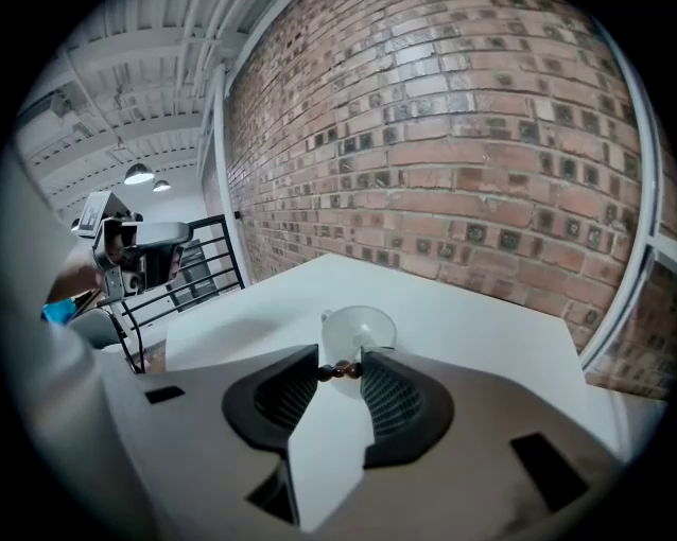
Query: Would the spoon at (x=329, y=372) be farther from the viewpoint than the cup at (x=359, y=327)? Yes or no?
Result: no
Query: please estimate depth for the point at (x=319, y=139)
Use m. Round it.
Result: Roughly 0.50 meters from the viewpoint.
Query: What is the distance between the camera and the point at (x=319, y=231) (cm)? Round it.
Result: The point at (x=319, y=231) sits about 69 centimeters away.
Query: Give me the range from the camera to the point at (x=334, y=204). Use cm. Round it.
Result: Maybe 57 centimeters.
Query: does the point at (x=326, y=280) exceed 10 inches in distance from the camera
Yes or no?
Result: yes
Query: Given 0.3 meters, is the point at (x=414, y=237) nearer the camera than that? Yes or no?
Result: no
